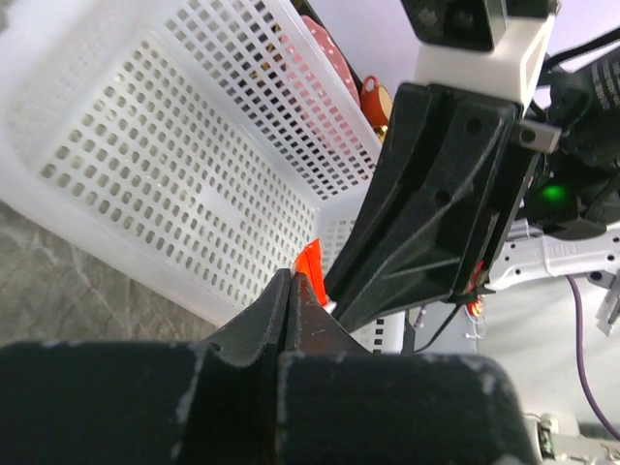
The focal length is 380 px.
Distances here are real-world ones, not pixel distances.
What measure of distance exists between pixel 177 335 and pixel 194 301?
125 mm

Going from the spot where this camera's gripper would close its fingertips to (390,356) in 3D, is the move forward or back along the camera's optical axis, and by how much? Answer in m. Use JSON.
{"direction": "back", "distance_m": 0.116}

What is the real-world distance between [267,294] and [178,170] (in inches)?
9.04

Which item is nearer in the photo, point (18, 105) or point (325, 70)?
point (18, 105)

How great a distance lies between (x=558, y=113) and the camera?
8.30 inches

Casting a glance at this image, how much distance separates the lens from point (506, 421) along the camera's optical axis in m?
0.03

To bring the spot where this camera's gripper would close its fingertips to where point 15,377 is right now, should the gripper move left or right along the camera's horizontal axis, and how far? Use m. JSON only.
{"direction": "left", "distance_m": 0.019}

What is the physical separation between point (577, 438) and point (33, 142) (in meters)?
1.26

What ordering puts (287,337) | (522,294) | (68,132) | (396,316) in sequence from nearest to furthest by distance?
(287,337)
(68,132)
(396,316)
(522,294)

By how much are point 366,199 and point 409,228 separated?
0.091 feet

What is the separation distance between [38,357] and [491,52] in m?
0.20

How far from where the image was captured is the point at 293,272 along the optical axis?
142 mm

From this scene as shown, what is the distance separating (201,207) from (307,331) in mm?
259

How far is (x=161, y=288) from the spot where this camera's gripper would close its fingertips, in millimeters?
62

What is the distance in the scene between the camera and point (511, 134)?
165mm

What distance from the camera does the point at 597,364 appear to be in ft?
4.53

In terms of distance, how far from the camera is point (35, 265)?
220 mm

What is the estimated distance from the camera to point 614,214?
26.7 cm

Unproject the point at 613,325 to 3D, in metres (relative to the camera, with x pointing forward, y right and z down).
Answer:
(0.689, 0.560, 0.166)

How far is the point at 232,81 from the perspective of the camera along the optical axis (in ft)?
1.15

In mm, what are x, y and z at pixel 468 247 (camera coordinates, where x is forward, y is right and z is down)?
(192, 81, 6)

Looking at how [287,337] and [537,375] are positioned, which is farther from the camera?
[537,375]

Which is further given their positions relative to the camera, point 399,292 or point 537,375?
point 537,375

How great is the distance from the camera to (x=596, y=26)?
0.54 meters

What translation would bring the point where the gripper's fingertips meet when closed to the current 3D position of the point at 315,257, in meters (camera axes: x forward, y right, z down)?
(0.004, 0.009, -0.009)

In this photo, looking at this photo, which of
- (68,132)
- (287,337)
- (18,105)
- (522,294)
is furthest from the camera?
(522,294)

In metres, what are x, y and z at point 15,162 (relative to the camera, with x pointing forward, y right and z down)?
(0.131, -0.102, -0.025)
